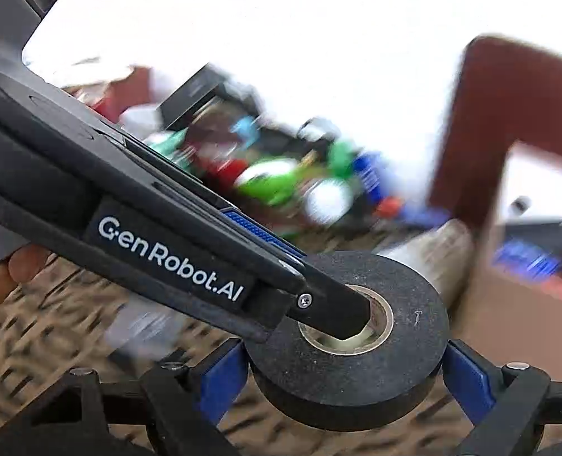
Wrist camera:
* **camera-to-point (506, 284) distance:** 215 mm
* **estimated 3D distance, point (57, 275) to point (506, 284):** 367 mm
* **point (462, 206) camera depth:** 503 mm
